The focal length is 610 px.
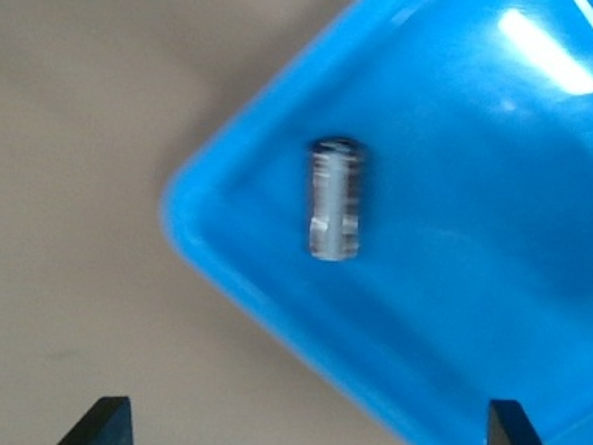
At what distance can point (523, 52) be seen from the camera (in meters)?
0.294

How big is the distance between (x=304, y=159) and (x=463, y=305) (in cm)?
13.3

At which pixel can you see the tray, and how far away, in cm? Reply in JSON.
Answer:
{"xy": [545, 136], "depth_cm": 31.1}

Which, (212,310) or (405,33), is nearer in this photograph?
(405,33)

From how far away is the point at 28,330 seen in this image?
394mm

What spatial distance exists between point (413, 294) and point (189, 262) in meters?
0.135

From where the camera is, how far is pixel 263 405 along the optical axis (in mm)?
409

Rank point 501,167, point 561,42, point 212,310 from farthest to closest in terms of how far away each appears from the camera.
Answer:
point 212,310 → point 501,167 → point 561,42

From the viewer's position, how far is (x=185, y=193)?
0.312 meters

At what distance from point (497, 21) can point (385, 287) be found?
162 mm

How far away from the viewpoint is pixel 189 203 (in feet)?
1.033

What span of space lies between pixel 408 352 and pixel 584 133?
0.552 feet

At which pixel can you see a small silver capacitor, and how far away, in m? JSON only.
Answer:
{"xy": [338, 199], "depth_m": 0.308}

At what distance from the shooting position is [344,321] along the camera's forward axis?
0.369 meters

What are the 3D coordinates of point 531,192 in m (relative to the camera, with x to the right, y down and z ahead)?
(0.131, -0.017, 0.326)

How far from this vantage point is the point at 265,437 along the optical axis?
1.383 ft

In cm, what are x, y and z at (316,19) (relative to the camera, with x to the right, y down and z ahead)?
(1.0, -10.2, 29.9)

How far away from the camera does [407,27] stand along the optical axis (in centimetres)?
29.3

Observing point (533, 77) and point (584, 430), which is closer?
point (533, 77)
